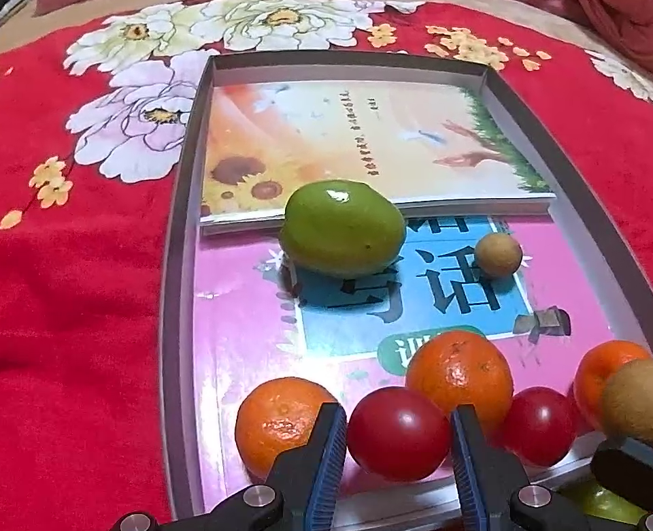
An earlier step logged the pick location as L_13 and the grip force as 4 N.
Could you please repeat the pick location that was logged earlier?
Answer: L_13
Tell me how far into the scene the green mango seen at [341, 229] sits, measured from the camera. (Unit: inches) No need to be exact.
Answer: The camera is 7 inches from the green mango seen at [341, 229].
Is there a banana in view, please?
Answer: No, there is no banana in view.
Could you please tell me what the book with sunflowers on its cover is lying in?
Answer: The book is lying in a shallow grey tray.
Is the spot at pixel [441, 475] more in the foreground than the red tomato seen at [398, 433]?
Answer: No
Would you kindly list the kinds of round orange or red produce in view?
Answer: Oranges and red tomatoes
